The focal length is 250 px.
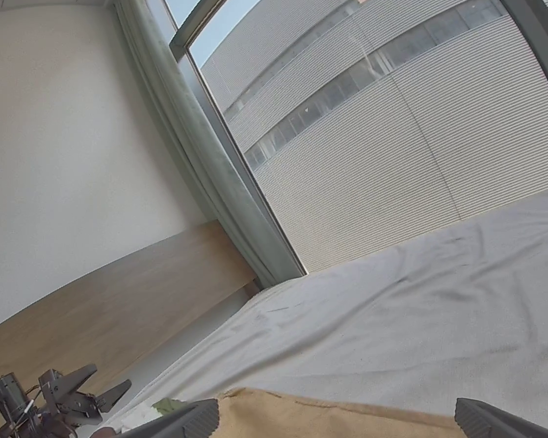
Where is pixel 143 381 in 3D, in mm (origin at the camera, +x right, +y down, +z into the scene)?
(-559, 605, 858)

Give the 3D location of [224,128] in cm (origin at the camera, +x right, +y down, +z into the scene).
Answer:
(-29.3, -52.2, 148.8)

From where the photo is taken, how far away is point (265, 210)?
4.485 ft

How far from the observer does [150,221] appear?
4.217 ft

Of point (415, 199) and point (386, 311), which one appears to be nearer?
point (386, 311)

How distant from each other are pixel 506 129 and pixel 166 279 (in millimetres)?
1509

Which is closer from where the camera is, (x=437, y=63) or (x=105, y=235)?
(x=437, y=63)

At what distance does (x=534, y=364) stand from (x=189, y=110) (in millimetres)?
1557

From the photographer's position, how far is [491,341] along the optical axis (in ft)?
0.64

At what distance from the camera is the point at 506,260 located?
0.32m

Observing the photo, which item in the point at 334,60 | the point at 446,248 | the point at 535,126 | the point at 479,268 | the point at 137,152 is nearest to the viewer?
the point at 479,268

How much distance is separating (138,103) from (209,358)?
5.040 ft

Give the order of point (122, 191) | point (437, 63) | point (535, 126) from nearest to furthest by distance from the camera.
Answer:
point (535, 126), point (437, 63), point (122, 191)

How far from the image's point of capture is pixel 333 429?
206 millimetres

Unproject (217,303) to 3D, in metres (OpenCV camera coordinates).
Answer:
(-0.287, 0.393, 1.198)

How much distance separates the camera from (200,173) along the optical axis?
1385mm

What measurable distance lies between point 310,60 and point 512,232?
109.2cm

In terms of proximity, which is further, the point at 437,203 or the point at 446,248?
the point at 437,203

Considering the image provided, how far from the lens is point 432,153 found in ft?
2.88

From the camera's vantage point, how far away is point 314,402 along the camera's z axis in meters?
0.28

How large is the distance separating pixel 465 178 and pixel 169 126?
1.51 meters

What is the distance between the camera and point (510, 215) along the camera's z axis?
48.7 cm

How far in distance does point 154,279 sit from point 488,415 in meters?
1.21
